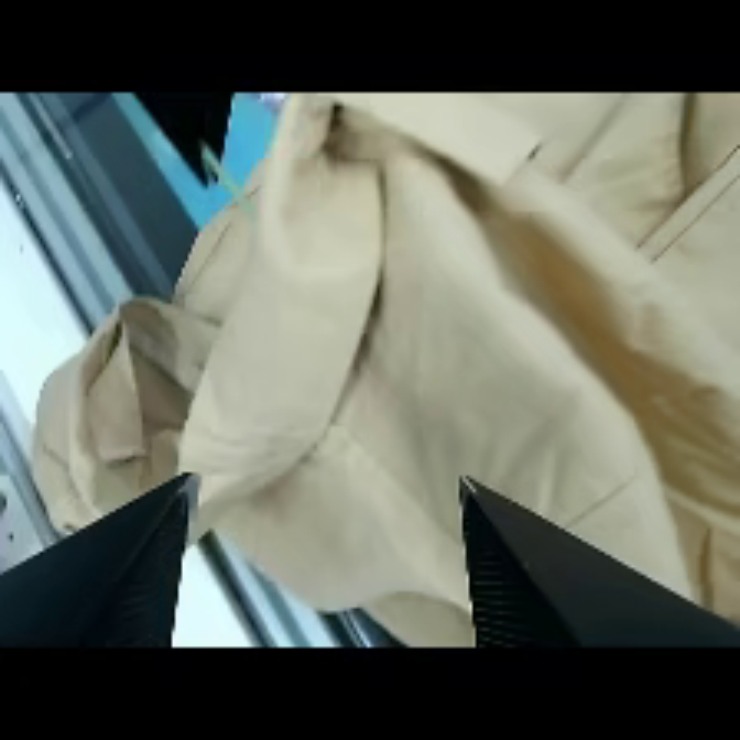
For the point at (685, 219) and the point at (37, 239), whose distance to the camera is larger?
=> The point at (37, 239)
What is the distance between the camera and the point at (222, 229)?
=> 48.3 cm
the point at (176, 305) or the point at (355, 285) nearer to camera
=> The point at (355, 285)
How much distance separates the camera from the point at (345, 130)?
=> 21.4 cm
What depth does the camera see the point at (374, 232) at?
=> 21.7 cm
